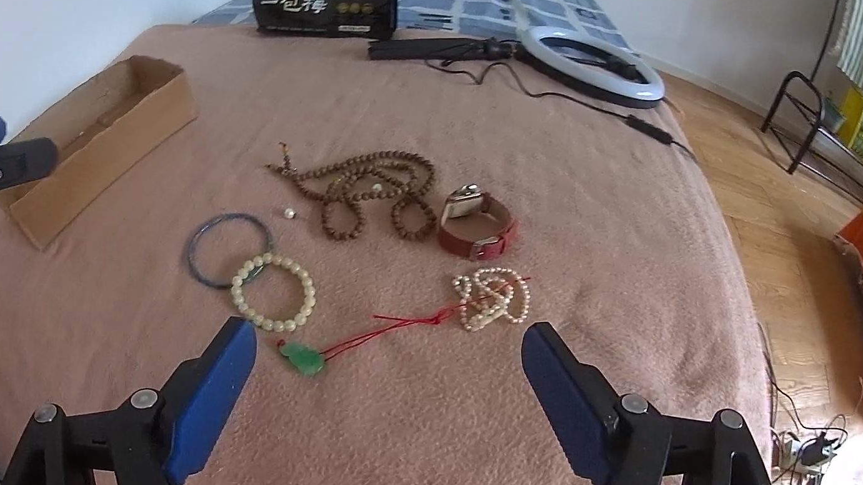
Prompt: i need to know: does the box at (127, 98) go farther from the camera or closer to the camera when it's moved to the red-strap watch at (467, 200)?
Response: closer

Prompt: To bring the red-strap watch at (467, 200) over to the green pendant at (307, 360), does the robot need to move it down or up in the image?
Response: down

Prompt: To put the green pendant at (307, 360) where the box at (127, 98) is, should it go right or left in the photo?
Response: left

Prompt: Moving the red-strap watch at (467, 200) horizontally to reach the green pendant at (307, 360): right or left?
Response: left

